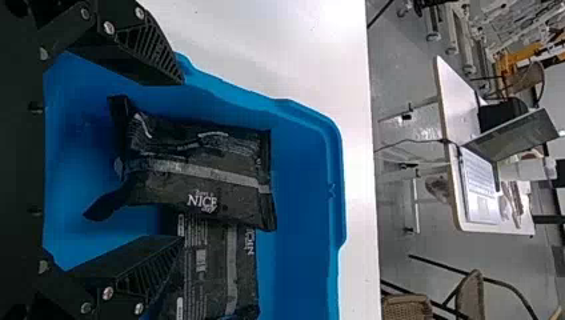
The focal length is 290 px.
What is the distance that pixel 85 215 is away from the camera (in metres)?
0.189

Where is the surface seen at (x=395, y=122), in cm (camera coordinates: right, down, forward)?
(84.9, -28.9, 227.0)

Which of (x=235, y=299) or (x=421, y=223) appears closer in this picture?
(x=235, y=299)

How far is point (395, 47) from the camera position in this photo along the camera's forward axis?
2.477 m

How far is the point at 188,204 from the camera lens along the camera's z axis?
195 mm

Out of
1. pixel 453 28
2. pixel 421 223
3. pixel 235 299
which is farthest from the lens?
pixel 453 28

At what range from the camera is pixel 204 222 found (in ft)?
0.719

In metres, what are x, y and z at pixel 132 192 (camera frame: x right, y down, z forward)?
(-0.092, 0.020, 0.172)

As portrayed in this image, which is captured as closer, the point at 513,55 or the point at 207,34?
the point at 207,34

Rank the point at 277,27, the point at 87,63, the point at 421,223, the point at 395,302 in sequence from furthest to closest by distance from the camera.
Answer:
the point at 421,223 > the point at 395,302 > the point at 277,27 > the point at 87,63

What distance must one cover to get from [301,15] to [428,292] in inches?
91.95

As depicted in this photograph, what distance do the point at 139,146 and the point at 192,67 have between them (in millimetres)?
63

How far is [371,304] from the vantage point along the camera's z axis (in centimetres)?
40.5

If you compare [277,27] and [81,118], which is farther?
[277,27]

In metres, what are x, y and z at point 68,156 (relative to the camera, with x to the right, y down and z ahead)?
(-0.143, -0.001, 0.187)

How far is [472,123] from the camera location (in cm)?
113.7

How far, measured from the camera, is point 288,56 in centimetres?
37.6

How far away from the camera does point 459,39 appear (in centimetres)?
375.6

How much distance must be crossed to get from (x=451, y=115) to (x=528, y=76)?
12.123 feet

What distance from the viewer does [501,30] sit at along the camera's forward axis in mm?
4228

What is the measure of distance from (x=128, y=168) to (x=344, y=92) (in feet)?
1.133

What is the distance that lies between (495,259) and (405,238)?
228.7 centimetres

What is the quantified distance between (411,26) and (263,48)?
2.987 meters
